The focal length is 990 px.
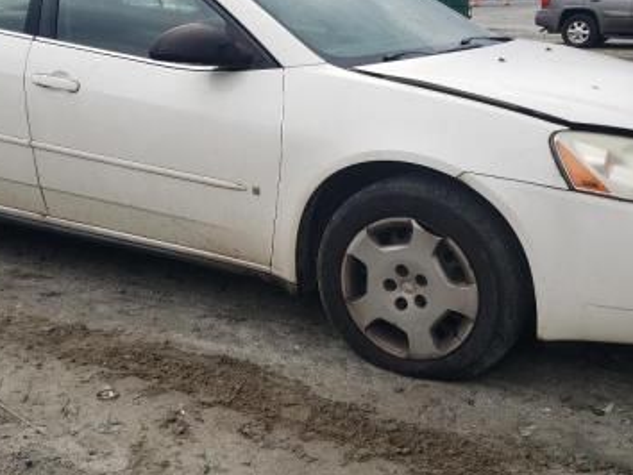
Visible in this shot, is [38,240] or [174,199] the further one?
[38,240]

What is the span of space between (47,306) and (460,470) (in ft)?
6.50

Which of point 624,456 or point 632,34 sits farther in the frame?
point 632,34

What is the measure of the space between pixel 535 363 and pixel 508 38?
1.62 metres

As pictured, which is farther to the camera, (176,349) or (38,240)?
(38,240)

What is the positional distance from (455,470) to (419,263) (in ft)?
2.36

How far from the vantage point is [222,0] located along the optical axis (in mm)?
3668

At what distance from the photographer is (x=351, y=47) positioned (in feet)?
12.0

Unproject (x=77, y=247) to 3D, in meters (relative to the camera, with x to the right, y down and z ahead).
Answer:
(-1.18, 0.05, 4.84)

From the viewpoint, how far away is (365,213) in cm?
334

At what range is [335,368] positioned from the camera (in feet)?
11.6

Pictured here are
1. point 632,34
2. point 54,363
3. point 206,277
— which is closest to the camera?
point 54,363

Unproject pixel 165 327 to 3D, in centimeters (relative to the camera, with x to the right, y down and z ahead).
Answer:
(-59, 35, 387)

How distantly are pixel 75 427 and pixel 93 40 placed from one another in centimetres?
163

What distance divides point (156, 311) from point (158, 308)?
0.13 ft

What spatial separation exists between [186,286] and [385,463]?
167 centimetres

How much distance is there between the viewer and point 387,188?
130 inches

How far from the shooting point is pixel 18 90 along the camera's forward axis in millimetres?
4022

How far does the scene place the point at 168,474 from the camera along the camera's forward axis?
2819 millimetres

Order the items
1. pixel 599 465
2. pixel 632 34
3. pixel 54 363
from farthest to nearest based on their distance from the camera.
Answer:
pixel 632 34 > pixel 54 363 > pixel 599 465

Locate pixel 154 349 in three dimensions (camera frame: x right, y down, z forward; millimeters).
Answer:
(-601, 414, 3663)

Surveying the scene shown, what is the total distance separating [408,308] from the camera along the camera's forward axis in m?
3.35

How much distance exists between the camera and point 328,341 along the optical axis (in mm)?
3764
